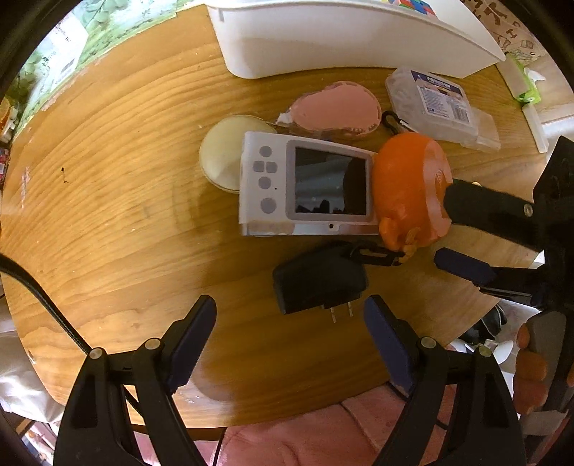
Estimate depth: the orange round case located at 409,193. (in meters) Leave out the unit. 0.105
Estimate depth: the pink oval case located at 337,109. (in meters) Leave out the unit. 0.133
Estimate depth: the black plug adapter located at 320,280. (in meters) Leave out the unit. 0.132
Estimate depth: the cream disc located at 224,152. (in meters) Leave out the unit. 0.126
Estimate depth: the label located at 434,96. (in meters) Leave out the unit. 0.122
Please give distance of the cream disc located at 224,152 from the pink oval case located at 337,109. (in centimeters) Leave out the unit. 8.4
